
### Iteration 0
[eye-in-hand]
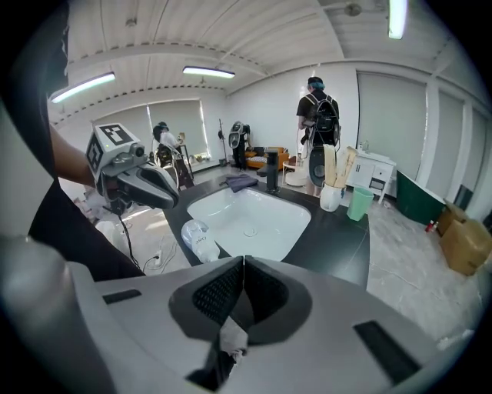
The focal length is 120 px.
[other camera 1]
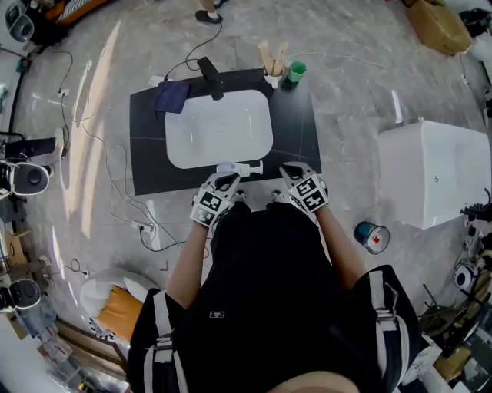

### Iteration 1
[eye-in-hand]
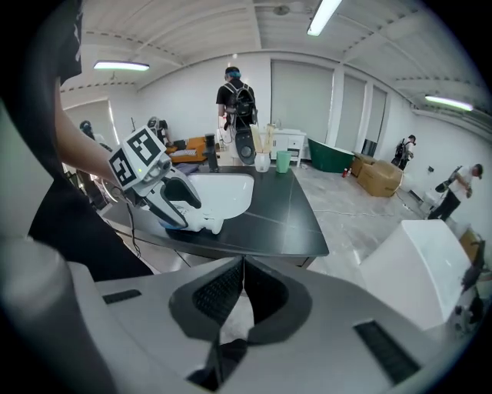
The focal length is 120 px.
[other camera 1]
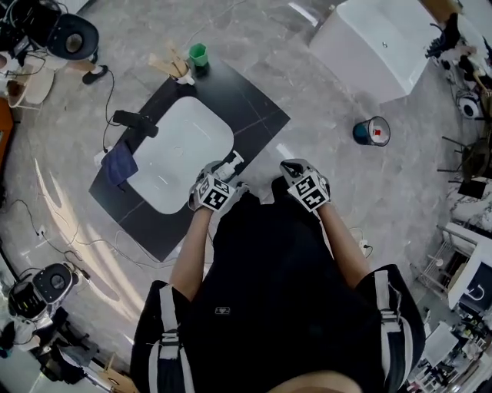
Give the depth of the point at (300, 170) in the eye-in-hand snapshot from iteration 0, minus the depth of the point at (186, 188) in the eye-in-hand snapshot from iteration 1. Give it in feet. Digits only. 7.4
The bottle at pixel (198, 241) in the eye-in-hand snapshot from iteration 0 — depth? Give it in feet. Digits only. 0.7
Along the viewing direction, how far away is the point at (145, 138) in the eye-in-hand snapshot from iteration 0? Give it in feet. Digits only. 7.9
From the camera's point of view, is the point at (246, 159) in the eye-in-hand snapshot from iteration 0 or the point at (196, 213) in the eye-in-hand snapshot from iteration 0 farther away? point at (246, 159) in the eye-in-hand snapshot from iteration 0
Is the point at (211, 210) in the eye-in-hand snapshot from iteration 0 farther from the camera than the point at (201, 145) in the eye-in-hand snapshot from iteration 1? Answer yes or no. no
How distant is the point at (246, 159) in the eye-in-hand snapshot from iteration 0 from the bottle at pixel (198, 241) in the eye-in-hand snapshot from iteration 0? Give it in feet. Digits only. 11.2
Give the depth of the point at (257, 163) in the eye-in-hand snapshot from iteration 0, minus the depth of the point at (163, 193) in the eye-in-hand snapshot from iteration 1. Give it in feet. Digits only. 9.7
